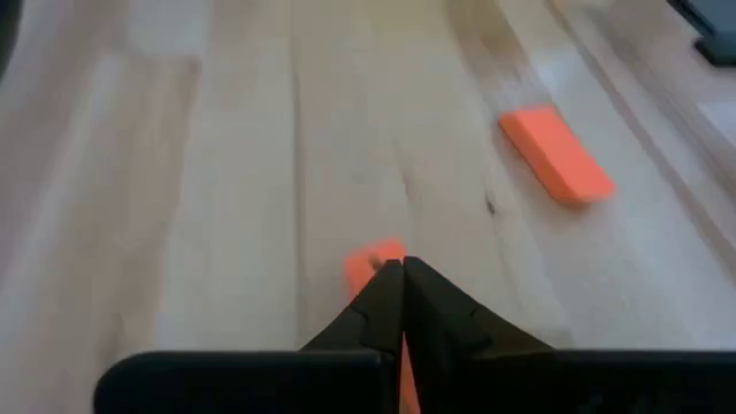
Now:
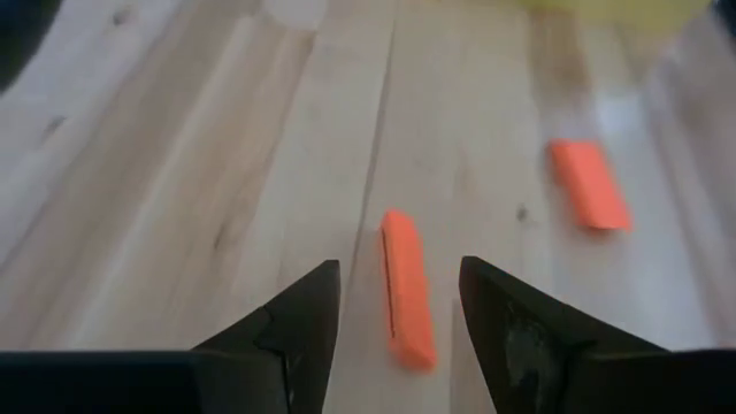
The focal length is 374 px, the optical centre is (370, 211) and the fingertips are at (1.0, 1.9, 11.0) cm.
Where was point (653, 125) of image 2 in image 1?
[599, 72]
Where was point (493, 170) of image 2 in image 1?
[444, 163]
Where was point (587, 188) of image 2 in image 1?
[554, 158]
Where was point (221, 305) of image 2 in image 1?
out of view
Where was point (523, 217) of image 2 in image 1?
[493, 209]
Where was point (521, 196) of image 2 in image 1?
[483, 184]
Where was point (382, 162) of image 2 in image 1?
[310, 186]
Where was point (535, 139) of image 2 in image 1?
[479, 117]
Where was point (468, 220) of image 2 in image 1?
[430, 229]
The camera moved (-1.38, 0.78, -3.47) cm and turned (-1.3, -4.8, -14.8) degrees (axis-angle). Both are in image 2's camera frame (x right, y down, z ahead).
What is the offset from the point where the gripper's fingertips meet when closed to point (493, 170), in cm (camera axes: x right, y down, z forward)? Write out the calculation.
In image 1: (444, 163)
Lens distortion: small
Without the rotation = (444, 163) rotated by (1.3, 4.8, 14.8) degrees = (488, 178)
Shift in y = 178 - 170 = 8 px, too small to triangulate
Depth ~ 19.3 cm
Right of the camera = (x - centre x) * depth / focal length = (493 - 370) * 19.3 / 374 = 6.3 cm
Down from the camera = (y - centre y) * depth / focal length = (170 - 211) * 19.3 / 374 = -2.1 cm
Offset = (right, down, depth) - fingertips = (6.3, -2.1, 19.3) - (1.0, 1.9, 11.0) = (5.3, -4.0, 8.3) cm
Is that point where the fingertips would close? no
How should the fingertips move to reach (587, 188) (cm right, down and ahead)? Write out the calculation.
In image 1: (554, 158)
Lens distortion: small
Without the rotation = (554, 158) rotated by (1.3, 4.8, 14.8) degrees = (604, 202)
Shift in x = 604 - 587 = 17 px
Pixels from centre = 604 - 370 = 234 px
Depth = (focal length * move right - pixels from centre * move ahead) / shift = (374 * (-1.38) - 234 * (-3.47)) / 17 = (-516.12 - (-811.98)) / 17 = 295.86 / 17 = 17.4 cm
Right of the camera = (x - centre x) * depth / focal length = (587 - 370) * 17.4 / 374 = 10.1 cm
Down from the camera = (y - centre y) * depth / focal length = (188 - 211) * 17.4 / 374 = -1.1 cm
Offset = (right, down, depth) - fingertips = (10.1, -1.1, 17.4) - (1.0, 1.9, 11.0) = (9.1, -3.0, 6.4) cm
Is that point where the fingertips would close? no
